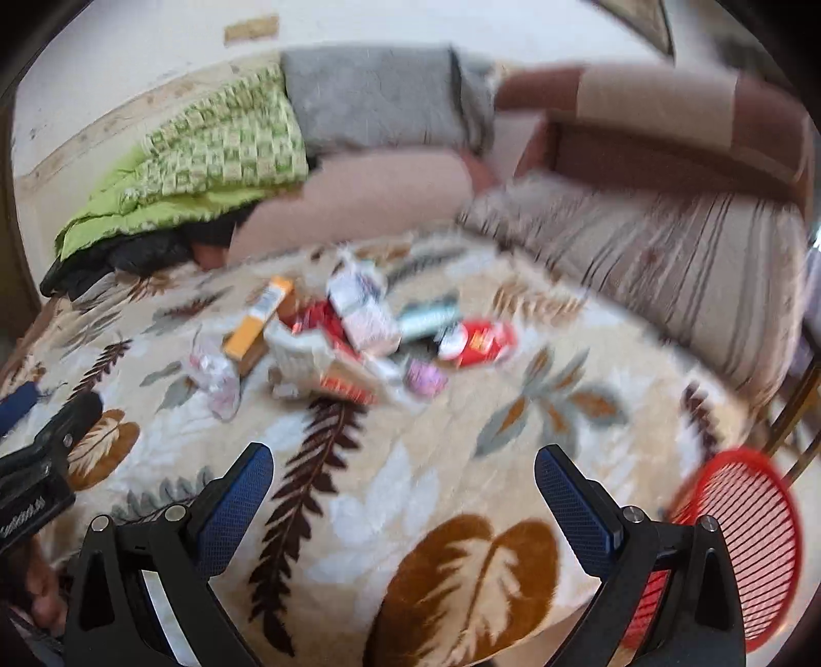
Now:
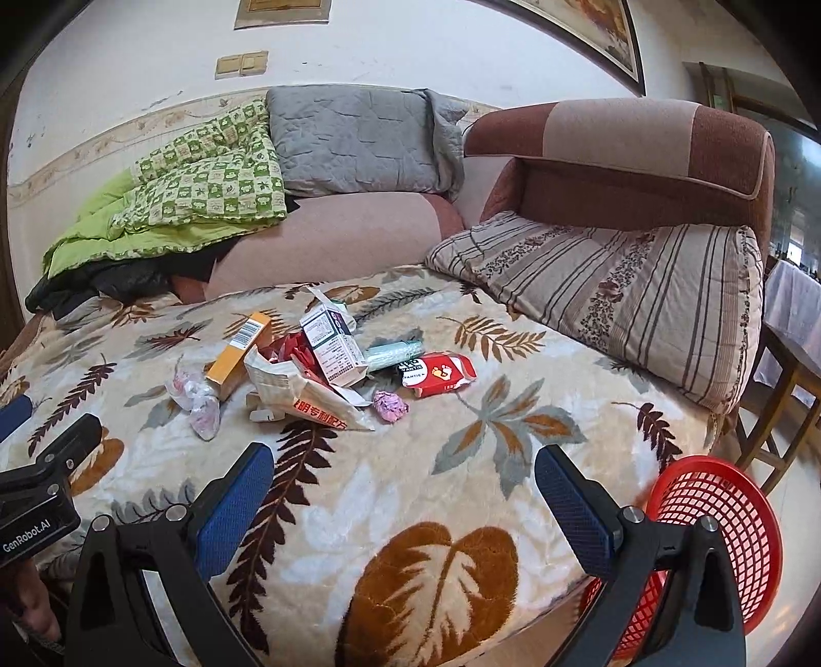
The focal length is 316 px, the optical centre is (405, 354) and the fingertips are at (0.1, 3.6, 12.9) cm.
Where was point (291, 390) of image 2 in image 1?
[317, 365]
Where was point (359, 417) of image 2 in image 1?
[392, 393]
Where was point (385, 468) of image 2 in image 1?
[423, 452]
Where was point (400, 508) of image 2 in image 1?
[439, 498]
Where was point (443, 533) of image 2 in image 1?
[483, 527]
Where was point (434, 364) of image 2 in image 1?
[472, 332]
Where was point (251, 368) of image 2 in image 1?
[272, 343]
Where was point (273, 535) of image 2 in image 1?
[298, 529]
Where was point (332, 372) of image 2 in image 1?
[362, 343]
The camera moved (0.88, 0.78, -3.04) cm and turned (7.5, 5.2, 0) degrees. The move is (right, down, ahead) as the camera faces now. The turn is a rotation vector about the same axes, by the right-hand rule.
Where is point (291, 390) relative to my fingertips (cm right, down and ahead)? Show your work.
Match in image 1: (317, 365)
Lens distortion: too large to triangulate
Depth ≈ 23.6 cm
Right of the camera ≈ -9.0 cm
Down from the camera ≈ 2.8 cm
Offset = (right, down, depth) - fingertips = (-9.0, 2.8, 23.6) - (0.1, 3.6, 12.9) = (-9.1, -0.8, 10.7) cm
Between the fingers? no
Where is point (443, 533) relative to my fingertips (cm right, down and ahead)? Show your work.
Match in image 1: (483, 527)
Lens distortion: noticeable, but triangulation still works here
Without the rotation = (483, 527) rotated by (-7.5, -5.2, 0) degrees = (458, 581)
Shift in y = 581 - 533 = 48 px
Pixels from centre = 581 - 354 = 227 px
Depth = (focal length × move down - pixels from centre × move ahead) / shift = (316 × 0.78 - 227 × (-3.04)) / 48 = (246.48 - (-690.08)) / 48 = 936.56 / 48 = 19.5 cm
Right of the camera ≈ 2.6 cm
Down from the camera ≈ 12.6 cm
Offset = (right, down, depth) - fingertips = (2.6, 12.6, 19.5) - (0.1, 3.6, 12.9) = (2.5, 9.0, 6.6) cm
Between the fingers? no
